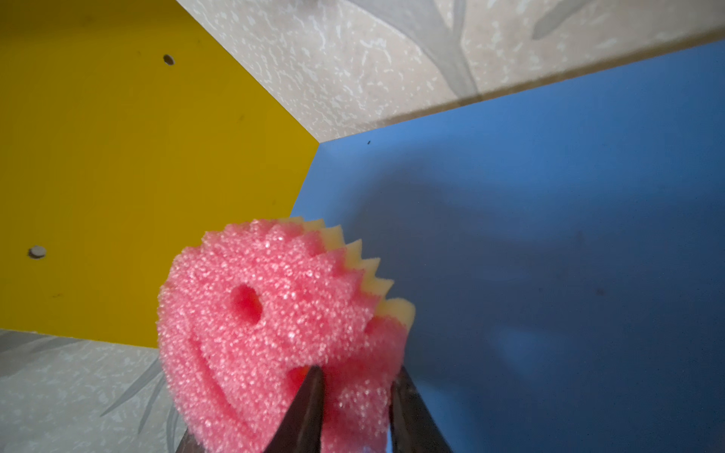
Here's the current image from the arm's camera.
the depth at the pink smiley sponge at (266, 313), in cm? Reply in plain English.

The z-distance from the camera to the pink smiley sponge at (266, 313) is 9.3 cm.

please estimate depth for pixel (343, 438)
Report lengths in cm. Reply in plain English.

In camera coordinates, pixel (343, 438) has a depth of 8.6 cm.

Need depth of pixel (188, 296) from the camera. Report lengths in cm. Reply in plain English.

The range from the camera to pixel (188, 296) is 10.6 cm.

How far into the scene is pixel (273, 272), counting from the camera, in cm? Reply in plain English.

Looking through the camera, pixel (273, 272) is about 9.2 cm away.

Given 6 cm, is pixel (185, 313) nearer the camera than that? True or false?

False.

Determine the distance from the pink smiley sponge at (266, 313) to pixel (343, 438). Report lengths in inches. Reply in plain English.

Pixel (343, 438) lies at a distance from the pink smiley sponge at (266, 313) of about 1.8 in.

